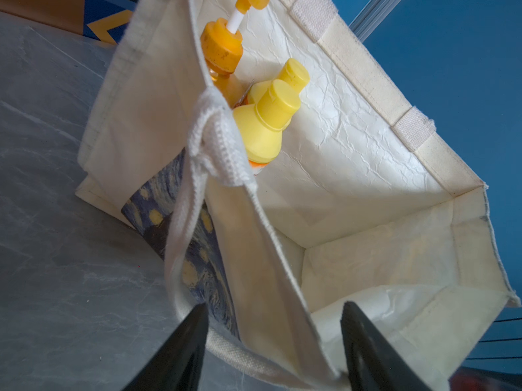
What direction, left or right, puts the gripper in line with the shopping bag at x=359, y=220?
right

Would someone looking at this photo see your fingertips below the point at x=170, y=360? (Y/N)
N

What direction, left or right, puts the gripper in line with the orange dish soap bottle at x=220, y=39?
left

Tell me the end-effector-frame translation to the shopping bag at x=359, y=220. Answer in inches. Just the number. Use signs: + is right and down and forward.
(5, 4, 9)

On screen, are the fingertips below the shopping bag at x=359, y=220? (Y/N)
Y

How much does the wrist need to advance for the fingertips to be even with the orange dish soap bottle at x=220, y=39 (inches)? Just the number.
6

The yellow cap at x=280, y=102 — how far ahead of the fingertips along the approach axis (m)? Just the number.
0.12

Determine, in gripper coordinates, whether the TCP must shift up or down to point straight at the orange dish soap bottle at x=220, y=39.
up

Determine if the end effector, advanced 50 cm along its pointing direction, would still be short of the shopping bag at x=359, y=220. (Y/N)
N

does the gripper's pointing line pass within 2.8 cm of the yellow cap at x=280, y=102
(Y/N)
N

